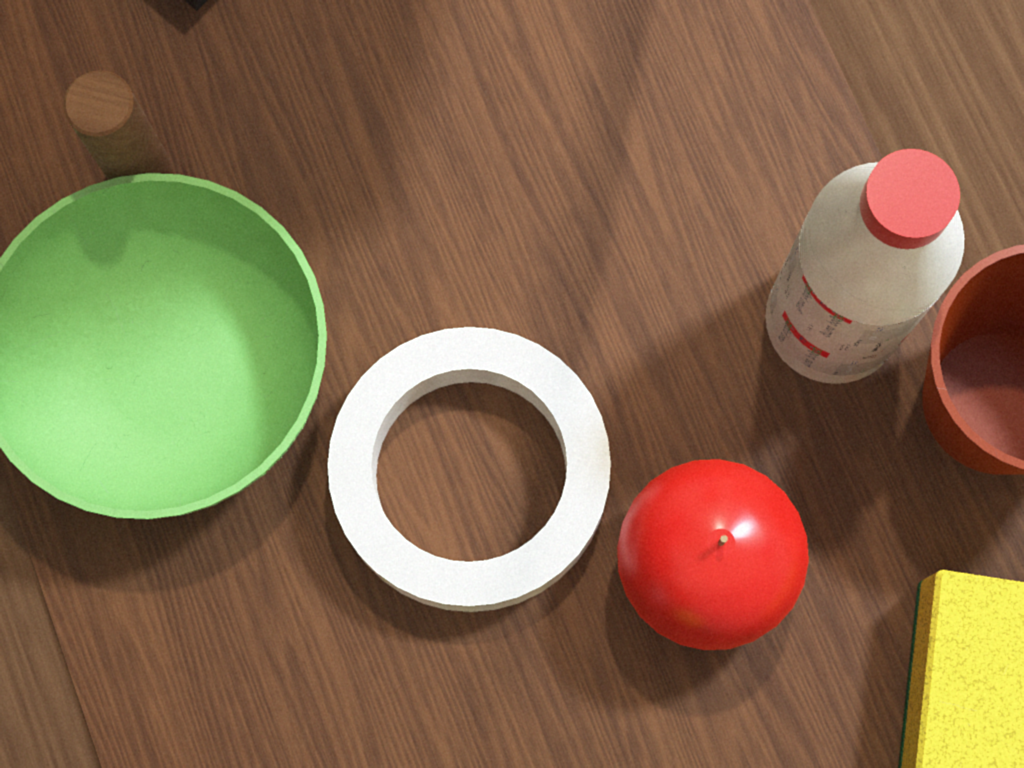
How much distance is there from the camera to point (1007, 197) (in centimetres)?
75.4

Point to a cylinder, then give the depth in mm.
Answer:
[114,126], 676 mm

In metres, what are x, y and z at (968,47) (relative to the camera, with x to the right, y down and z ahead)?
(0.193, -0.142, 0.768)

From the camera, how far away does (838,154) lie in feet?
2.480

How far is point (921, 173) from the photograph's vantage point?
0.588m

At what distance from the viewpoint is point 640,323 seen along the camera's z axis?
0.741 meters

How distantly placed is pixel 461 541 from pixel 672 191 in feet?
0.555

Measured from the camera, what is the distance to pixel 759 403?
0.733 meters

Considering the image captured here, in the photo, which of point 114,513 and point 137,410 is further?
point 137,410

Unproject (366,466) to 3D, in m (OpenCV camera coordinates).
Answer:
(-0.056, 0.032, 0.704)

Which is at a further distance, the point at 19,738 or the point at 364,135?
the point at 364,135

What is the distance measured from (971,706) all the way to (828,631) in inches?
2.59

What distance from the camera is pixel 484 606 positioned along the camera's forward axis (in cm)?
70.0

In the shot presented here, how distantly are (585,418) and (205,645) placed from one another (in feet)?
0.569

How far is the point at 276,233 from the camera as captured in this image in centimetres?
70.7

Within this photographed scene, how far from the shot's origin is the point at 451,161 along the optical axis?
0.757m

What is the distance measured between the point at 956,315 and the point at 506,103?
207 mm

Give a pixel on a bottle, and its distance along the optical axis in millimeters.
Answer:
(866, 266), 612 millimeters
